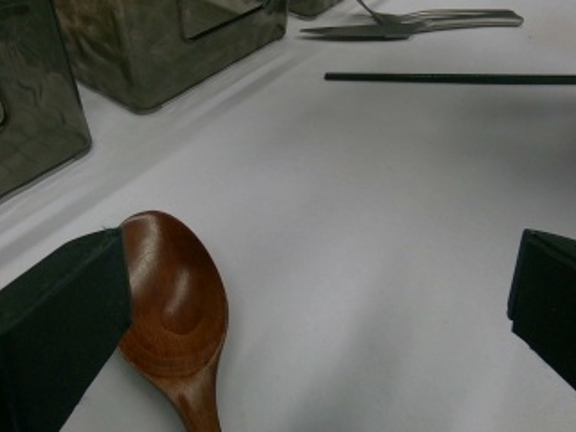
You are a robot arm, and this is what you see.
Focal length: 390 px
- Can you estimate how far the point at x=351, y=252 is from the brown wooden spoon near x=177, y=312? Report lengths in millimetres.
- 80 mm.
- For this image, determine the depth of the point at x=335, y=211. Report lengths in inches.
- 7.6 in.
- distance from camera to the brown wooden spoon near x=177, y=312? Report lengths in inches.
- 5.6 in.
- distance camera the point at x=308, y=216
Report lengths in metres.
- 0.189 m.
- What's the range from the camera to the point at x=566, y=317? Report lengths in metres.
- 0.071 m.
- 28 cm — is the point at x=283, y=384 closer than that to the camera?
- Yes.
